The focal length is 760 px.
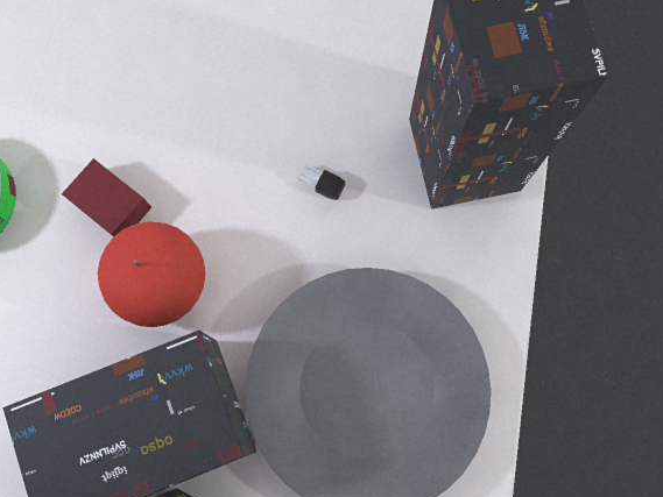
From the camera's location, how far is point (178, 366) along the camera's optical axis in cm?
46.6

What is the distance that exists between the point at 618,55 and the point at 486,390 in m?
1.114

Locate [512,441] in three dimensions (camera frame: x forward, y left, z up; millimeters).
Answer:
(519, -122, -131)

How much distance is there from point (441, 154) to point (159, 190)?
21.7cm

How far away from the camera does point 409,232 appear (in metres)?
0.552

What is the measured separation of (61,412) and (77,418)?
0.036ft

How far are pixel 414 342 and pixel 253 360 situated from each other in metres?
0.112

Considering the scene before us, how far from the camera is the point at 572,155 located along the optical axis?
1.385 metres

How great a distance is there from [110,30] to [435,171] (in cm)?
28.6

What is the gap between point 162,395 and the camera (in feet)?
1.518

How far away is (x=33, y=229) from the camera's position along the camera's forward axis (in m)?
0.558

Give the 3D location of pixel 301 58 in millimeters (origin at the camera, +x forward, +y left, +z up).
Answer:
(584, 23, 147)

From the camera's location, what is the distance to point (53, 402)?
463mm

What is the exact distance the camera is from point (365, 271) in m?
0.528

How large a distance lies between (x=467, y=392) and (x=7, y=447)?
1.049 ft

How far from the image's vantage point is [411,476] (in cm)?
50.3

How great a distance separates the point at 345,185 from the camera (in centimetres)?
56.1

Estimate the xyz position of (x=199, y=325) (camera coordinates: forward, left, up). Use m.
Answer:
(0.540, 0.094, -0.055)
